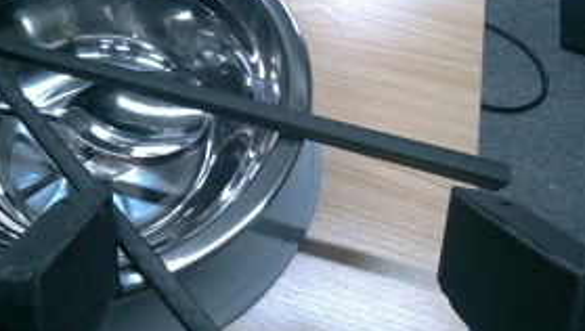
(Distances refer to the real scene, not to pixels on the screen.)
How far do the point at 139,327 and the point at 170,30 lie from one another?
107mm

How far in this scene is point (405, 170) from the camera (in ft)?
0.610

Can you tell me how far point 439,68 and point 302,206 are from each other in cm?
9.7

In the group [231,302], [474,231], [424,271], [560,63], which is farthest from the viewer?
[560,63]

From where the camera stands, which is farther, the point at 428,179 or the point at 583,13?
the point at 583,13

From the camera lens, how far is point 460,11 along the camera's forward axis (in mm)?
235

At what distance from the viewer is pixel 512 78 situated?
109.5 centimetres

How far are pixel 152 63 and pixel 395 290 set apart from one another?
12.1cm

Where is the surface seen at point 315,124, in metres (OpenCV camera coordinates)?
(0.006, -0.011, 0.122)

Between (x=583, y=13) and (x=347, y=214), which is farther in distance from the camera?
(x=583, y=13)

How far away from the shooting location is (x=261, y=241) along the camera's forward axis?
15.8 cm

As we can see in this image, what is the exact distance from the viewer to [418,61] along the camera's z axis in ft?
0.704

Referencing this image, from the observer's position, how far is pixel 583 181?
3.267 ft

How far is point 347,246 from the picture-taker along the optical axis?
0.547ft

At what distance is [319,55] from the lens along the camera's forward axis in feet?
0.680

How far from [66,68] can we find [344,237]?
109mm

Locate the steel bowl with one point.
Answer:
[53,49]

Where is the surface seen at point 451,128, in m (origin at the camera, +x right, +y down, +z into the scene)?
(0.065, -0.015, 0.200)
